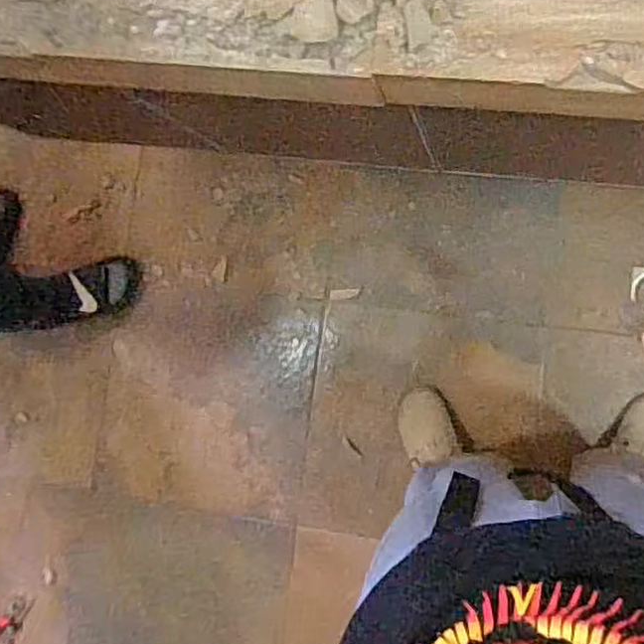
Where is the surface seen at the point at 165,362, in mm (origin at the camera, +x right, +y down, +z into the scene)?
(-340, 77, 1530)

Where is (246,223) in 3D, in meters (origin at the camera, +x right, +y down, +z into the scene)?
(-0.159, -0.227, 1.443)

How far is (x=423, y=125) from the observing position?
128.3cm

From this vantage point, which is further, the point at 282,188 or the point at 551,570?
the point at 282,188

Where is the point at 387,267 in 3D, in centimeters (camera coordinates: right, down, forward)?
(14.3, -12.2, 136.7)

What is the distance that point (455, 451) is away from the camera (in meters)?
1.285

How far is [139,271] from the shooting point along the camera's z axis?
1508 mm

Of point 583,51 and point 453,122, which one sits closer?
point 583,51

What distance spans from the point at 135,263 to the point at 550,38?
117.4 cm

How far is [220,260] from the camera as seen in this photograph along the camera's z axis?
146.1cm

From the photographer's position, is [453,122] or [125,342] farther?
[125,342]

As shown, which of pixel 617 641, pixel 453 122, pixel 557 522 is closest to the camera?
pixel 617 641

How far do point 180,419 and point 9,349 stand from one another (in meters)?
0.449

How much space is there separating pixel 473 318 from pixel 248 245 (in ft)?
1.687

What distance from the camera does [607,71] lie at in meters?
0.486

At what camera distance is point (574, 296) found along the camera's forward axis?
1.268m

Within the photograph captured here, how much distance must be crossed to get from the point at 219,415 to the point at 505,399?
25.06 inches

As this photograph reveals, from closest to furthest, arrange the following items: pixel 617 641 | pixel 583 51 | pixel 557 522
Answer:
1. pixel 617 641
2. pixel 583 51
3. pixel 557 522

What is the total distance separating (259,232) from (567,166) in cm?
66.9

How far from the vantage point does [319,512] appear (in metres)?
1.444

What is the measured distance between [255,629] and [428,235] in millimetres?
924

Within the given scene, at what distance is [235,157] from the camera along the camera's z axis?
143.3 centimetres

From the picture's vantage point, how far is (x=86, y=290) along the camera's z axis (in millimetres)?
1516
